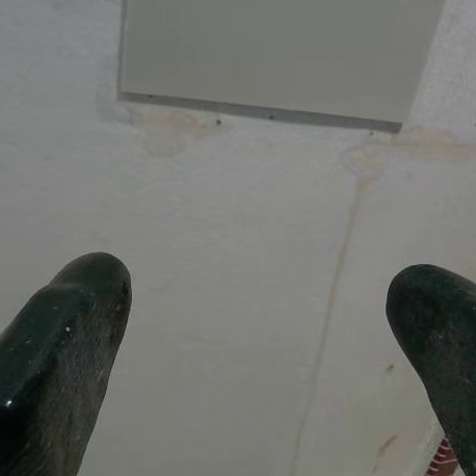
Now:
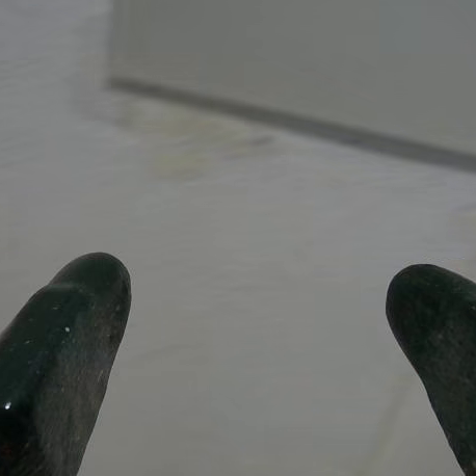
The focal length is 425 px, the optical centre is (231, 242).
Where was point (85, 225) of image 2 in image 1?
[133, 168]
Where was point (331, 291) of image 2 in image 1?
[299, 203]
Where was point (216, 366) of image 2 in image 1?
[225, 272]
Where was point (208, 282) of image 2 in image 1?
[217, 204]
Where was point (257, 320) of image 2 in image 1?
[252, 231]
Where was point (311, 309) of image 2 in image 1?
[287, 218]
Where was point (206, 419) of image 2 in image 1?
[219, 320]
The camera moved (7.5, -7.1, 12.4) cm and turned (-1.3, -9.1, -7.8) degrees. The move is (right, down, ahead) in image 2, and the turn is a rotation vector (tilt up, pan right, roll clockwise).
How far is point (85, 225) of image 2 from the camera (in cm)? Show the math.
In image 1: (133, 168)
Lens distortion: small
Corrected for the turn = (133, 168) rotated by (1.3, 9.1, 7.8) degrees = (213, 152)
Disparity in x = 213 - 85 = 128 px
Pixels from centre = 213 - 231 = -18 px
Depth = (focal length * move right - pixels from centre * move ahead) / disparity = (425 * 7.5 - (-18) * 12.4) / 128 = (3187.5 - (-223.2)) / 128 = 3410.7 / 128 = 26.6 cm
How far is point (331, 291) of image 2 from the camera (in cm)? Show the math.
In image 1: (299, 203)
Lens distortion: small
Corrected for the turn = (299, 203) rotated by (1.3, 9.1, 7.8) degrees = (376, 206)
Disparity in y = 206 - 291 = -85 px
Pixels from centre = 206 - 242 = -36 px
Depth = (focal length * move down - pixels from centre * move ahead) / disparity = (425 * (-7.1) - (-36) * 12.4) / (-85) = (-3017.5 - (-446.4)) / (-85) = -2571.1 / (-85) = 30.2 cm
